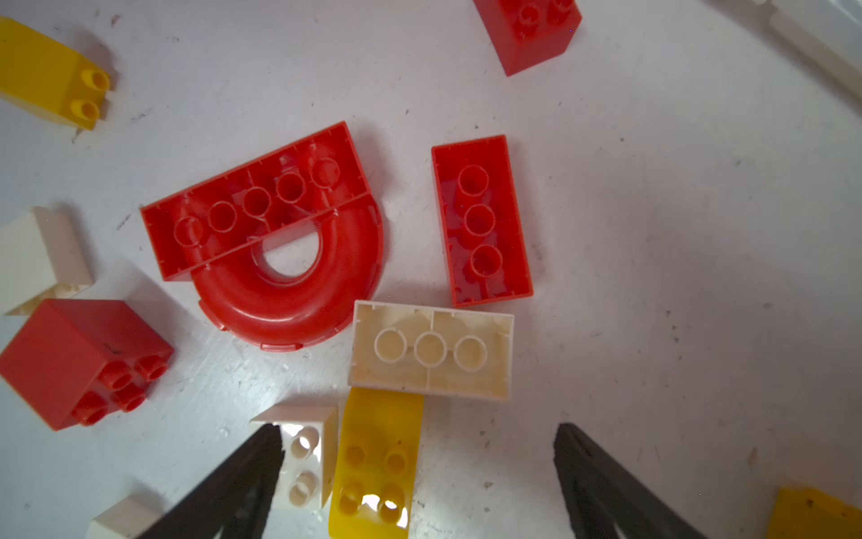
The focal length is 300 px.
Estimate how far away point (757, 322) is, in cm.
13.7
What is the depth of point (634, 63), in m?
0.15
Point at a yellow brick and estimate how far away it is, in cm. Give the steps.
Pixel: (381, 425)
Opposite edges: (337, 462), (415, 471)
Size in the image = sqrt((415 - 337)**2 + (471 - 462)**2) = 79 px
Actual size ~ 3.2 cm
Depth = focal length * actual size / size in the image = 300 * 3.2 / 79 = 12.2 cm
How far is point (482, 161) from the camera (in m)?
0.14
